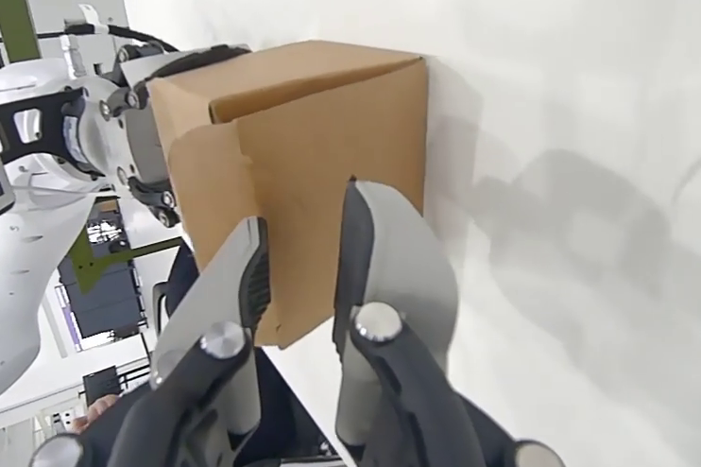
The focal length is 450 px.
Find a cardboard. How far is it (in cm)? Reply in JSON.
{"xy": [272, 132], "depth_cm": 13.4}
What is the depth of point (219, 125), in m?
0.132
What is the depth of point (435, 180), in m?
0.173
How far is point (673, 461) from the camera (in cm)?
11.6
